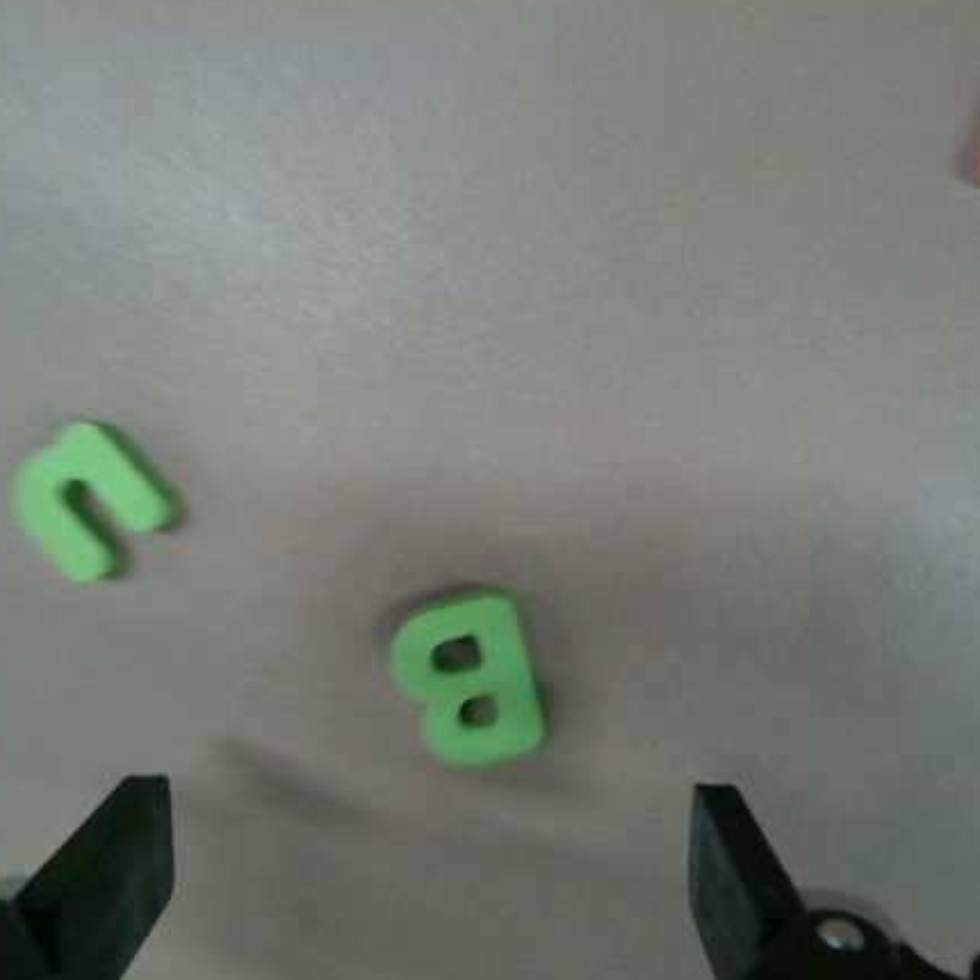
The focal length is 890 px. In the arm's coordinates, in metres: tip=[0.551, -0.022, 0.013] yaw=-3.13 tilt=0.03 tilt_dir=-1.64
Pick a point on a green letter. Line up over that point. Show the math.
Green letter: at (459, 652)
Spot straight below the gripper: (438, 782)
Gap right in the image ≈ 0.005 m
Gap up in the image ≈ 0.028 m
Image right, in the arm's axes = (cos(yaw), sin(yaw)) = (cos(-3.13), sin(-3.13)) = (-1.000, -0.012)
Image up, in the arm's axes = (-sin(yaw), cos(yaw)) = (0.012, -1.000)
Move = gap right · image right + gap up · image up = 0.005 · (-1.000, -0.012) + 0.028 · (0.012, -1.000) = (-0.005, -0.028) m
Target = tip + move = (0.551, -0.022) + (-0.005, -0.028) = (0.546, -0.050) m
Distance to move = √((-0.005)² + (-0.028)²) = 0.028 m
Already lined up (within 0.02 m)? 0.028 ≥ 0.02, so no
